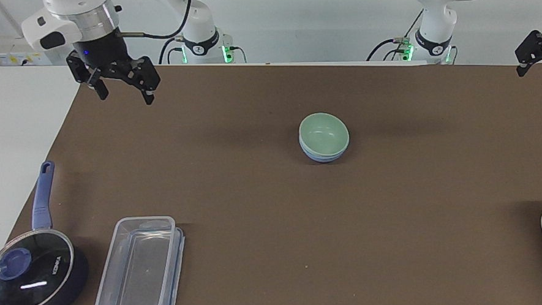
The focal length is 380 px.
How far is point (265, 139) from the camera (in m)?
1.073
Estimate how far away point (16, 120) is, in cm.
108.6
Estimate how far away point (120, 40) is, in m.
0.623
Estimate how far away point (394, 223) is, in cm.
93.3
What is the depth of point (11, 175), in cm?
98.7
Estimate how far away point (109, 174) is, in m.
0.996
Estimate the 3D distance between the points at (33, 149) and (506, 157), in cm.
131.1
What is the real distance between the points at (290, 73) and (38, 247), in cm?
80.2
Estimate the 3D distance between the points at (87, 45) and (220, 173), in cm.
49.0
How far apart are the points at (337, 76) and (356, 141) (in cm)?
26.5
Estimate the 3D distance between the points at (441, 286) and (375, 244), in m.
0.171
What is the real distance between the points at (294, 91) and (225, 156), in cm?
30.5
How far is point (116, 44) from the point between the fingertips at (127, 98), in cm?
15.0
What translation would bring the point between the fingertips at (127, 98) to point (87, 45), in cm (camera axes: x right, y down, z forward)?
1.3, -6.7, -14.8
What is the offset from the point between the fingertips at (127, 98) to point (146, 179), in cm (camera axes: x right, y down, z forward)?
-8.0, 18.6, 25.6
